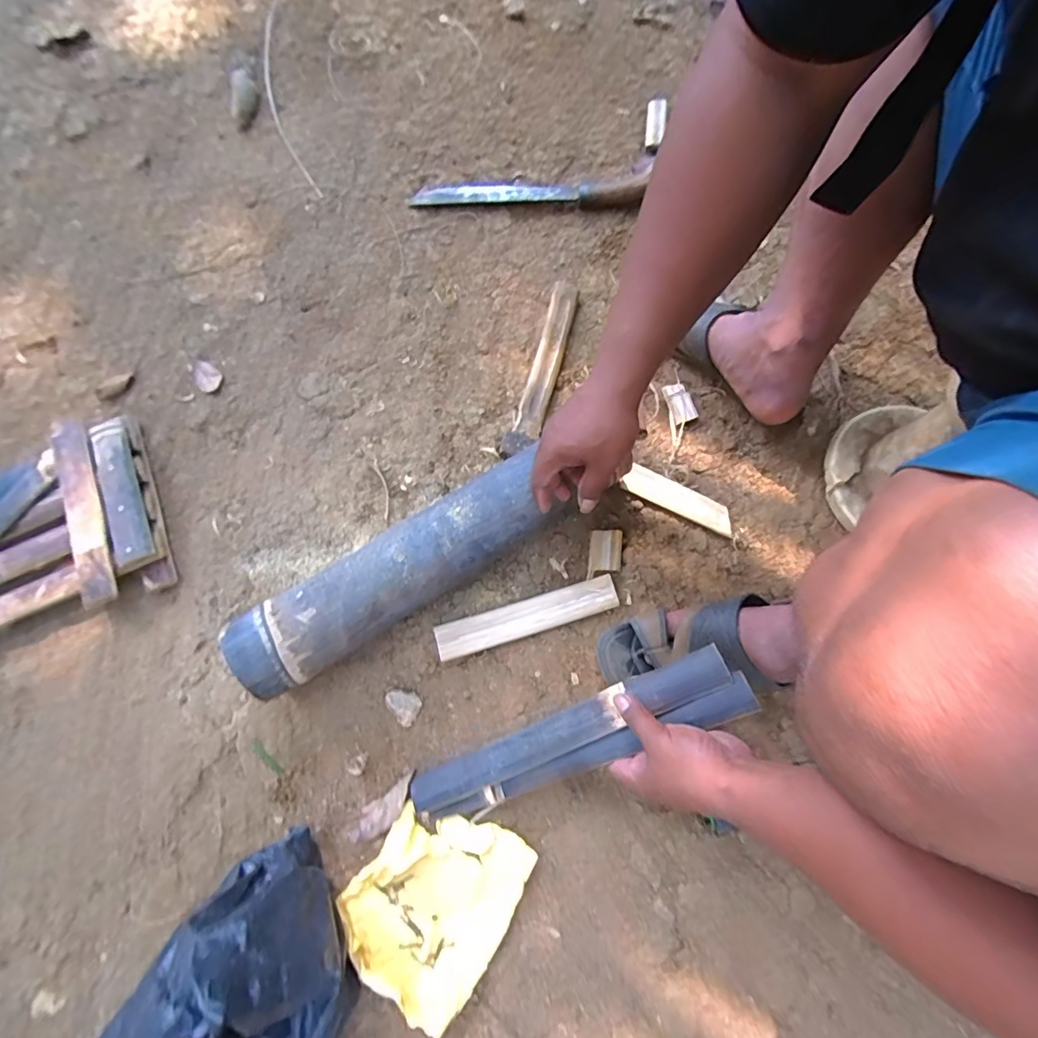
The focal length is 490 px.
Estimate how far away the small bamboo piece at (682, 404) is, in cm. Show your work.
Opposite edges: (673, 384), (687, 423)
Physical span: about 5.6 cm
Apparent span = sqrt((687 - 673)^2 + (423 - 384)^2) = 41 px
Distance = focal length * physical span / apparent span = 490 * 5.6 / 41 = 66.9 cm
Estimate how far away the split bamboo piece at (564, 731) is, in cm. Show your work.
Opposite edges: (415, 807), (744, 676)
Physical span: about 35.3 cm
Apparent span = sqrt((744 - 415)^2 + (807 - 676)^2) = 354 px
Distance = focal length * physical span / apparent span = 490 * 35.3 / 354 = 48.9 cm
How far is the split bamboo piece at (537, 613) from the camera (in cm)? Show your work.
Opposite edges: (437, 645), (617, 591)
Physical span: about 21.7 cm
Apparent span = sqrt((617 - 437)^2 + (645 - 591)^2) = 188 px
Distance = focal length * physical span / apparent span = 490 * 21.7 / 188 = 56.6 cm
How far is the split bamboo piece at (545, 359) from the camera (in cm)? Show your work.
Opposite edges: (570, 284), (525, 435)
Physical span: about 21.4 cm
Apparent span = sqrt((570 - 525)^2 + (435 - 284)^2) = 158 px
Distance = focal length * physical span / apparent span = 490 * 21.4 / 158 = 66.4 cm
